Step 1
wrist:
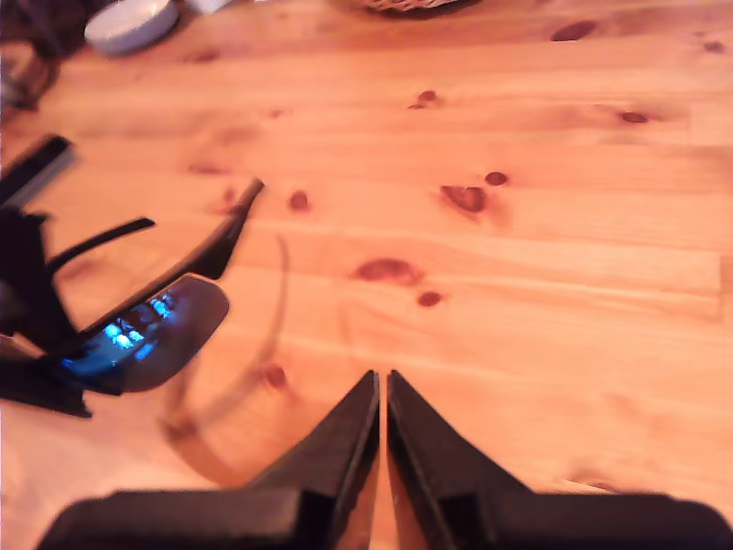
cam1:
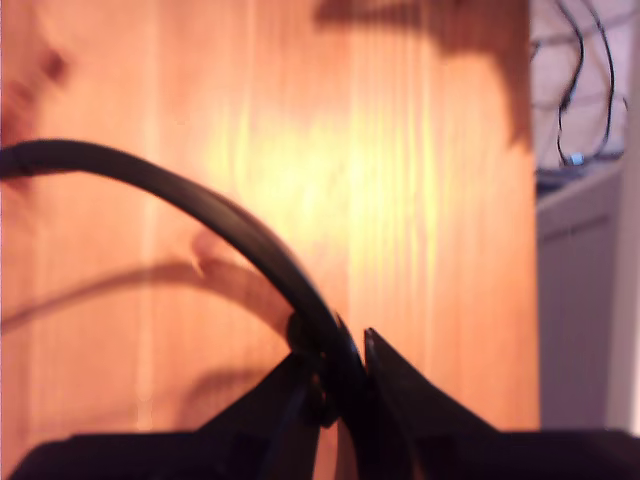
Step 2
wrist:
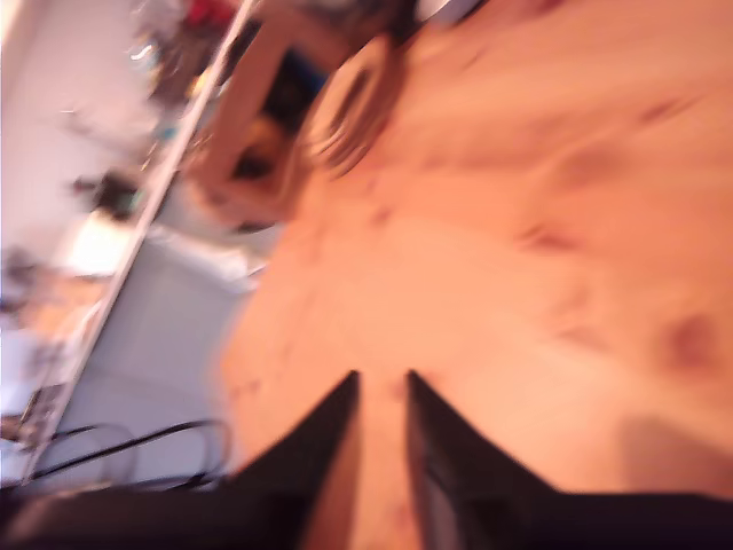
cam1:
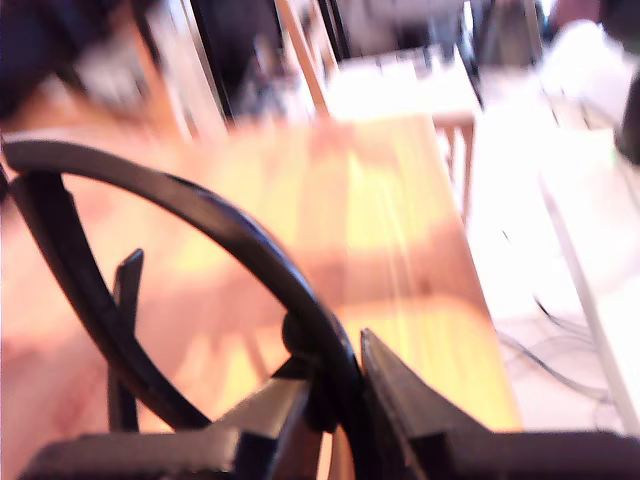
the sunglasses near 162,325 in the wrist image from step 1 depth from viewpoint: 219mm
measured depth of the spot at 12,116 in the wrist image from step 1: 654mm
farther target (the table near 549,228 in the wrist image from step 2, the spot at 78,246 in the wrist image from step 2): The spot at 78,246 in the wrist image from step 2
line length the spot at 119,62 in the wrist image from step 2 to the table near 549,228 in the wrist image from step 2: 2136mm
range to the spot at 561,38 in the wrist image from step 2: 396mm
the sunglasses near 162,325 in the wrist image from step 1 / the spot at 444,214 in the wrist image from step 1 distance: 202mm
